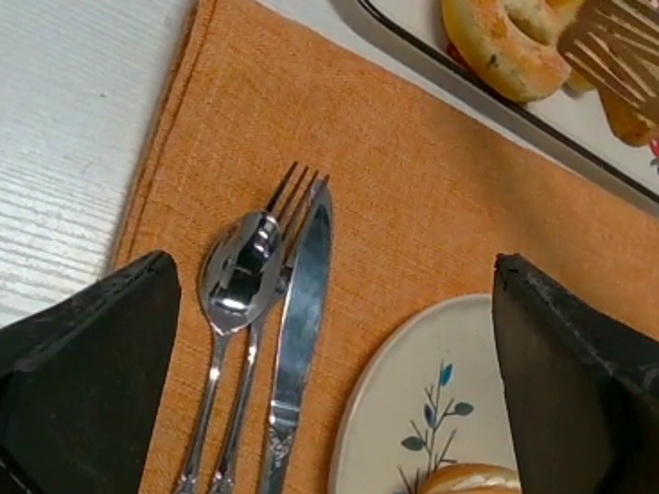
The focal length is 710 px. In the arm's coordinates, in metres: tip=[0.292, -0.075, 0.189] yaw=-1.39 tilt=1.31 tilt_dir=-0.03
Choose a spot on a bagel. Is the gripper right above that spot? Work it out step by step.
Bagel: at (501, 26)
Where the gripper would land: (90, 351)
Gap right in the picture ~ 0.197 m
Gap up in the picture ~ 0.199 m
Picture right, in the arm's axes = (cos(yaw), sin(yaw)) = (cos(-1.39), sin(-1.39)) = (0.180, -0.984)
Picture up, in the arm's axes = (-sin(yaw), cos(yaw)) = (0.984, 0.180)
Move = gap right * picture right + gap up * picture up = 0.197 * (0.180, -0.984) + 0.199 * (0.984, 0.180) = (0.231, -0.158) m
New position = tip + move = (0.292, -0.075) + (0.231, -0.158) = (0.523, -0.233) m
Distance to move = sqrt(0.231**2 + (-0.158)**2) = 0.280 m
Lined up (within 0.02 m)? 0.280 >= 0.02, so no
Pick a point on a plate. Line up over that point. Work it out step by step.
Plate: at (430, 388)
Where the gripper would land: (90, 351)
Gap right in the picture ~ 0.168 m
Gap up in the picture ~ -0.006 m
Picture right, in the arm's axes = (cos(yaw), sin(yaw)) = (cos(-1.39), sin(-1.39)) = (0.180, -0.984)
Picture up, in the arm's axes = (-sin(yaw), cos(yaw)) = (0.984, 0.180)
Move = gap right * picture right + gap up * picture up = 0.168 * (0.180, -0.984) + (-0.006) * (0.984, 0.180) = (0.024, -0.166) m
New position = tip + move = (0.292, -0.075) + (0.024, -0.166) = (0.316, -0.241) m
Distance to move = sqrt(0.024**2 + (-0.166)**2) = 0.168 m
Lined up already (within 0.02 m)? 0.168 >= 0.02, so no
